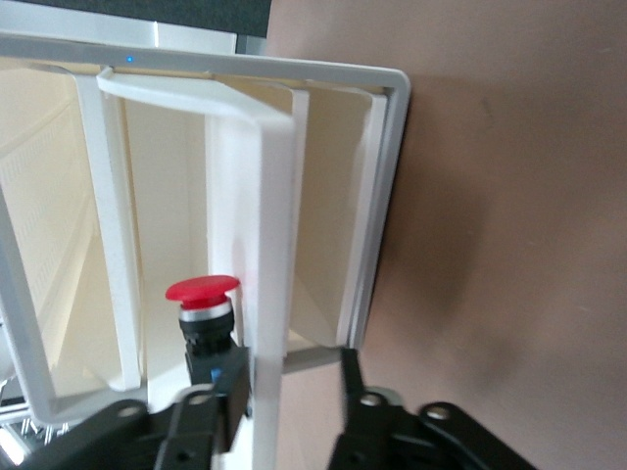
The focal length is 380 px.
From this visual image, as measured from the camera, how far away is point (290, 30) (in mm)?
543

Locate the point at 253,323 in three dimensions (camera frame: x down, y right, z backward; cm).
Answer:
(3.6, -2.7, -16.2)

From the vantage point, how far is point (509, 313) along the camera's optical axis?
0.224 metres

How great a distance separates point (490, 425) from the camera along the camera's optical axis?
0.243m

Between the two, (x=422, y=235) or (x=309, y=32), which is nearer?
(x=422, y=235)

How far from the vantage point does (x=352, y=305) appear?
374 mm

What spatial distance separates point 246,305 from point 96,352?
0.246m

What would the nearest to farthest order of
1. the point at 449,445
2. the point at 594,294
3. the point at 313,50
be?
the point at 449,445, the point at 594,294, the point at 313,50

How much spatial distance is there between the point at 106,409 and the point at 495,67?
253 mm

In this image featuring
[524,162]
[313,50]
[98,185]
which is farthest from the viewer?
[313,50]

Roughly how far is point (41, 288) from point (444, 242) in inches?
12.63

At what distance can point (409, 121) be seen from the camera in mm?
301

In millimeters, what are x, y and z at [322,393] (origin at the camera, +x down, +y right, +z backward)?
(203, 8, -499)

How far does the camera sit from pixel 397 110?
0.966ft

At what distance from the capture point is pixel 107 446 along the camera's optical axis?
9.6 cm

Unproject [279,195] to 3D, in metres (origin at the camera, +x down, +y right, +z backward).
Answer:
(-0.016, -0.013, -0.138)

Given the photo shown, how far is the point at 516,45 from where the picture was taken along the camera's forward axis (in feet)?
0.689

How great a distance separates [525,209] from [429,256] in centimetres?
8.9

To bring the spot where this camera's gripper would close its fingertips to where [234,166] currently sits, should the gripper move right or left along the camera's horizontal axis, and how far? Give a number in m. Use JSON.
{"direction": "left", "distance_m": 0.031}

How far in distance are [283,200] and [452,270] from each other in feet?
0.562

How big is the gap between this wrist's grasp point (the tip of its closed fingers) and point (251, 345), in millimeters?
25

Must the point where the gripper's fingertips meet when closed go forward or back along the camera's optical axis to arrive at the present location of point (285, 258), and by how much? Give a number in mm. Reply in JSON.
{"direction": "back", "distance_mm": 19}

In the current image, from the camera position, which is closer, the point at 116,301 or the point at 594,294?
the point at 594,294

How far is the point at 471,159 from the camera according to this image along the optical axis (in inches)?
9.66

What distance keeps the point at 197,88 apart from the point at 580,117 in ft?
0.611

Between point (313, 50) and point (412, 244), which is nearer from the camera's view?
point (412, 244)

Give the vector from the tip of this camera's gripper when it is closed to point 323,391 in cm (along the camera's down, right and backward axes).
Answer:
(13.7, 2.0, -33.1)
